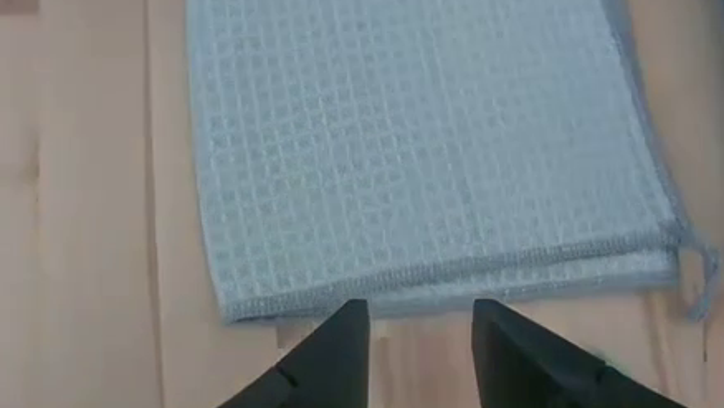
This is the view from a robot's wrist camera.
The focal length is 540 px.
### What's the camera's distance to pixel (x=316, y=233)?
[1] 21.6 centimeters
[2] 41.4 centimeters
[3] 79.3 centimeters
[1]

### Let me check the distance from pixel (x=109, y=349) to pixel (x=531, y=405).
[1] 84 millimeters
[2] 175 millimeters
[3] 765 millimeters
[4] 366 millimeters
[2]

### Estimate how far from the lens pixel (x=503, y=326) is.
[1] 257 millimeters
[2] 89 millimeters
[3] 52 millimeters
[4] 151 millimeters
[2]

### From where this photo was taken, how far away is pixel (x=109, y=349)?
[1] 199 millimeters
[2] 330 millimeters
[1]

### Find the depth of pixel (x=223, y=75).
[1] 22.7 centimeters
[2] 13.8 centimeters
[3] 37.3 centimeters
[1]

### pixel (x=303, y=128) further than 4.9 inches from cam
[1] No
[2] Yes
[2]

